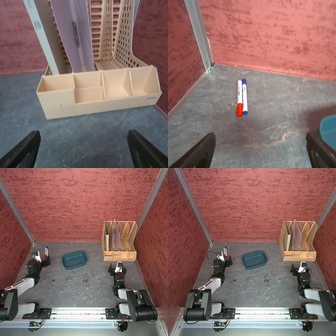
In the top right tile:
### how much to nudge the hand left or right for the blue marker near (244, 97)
53 millimetres left.

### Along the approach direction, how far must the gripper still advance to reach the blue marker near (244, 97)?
197 millimetres.

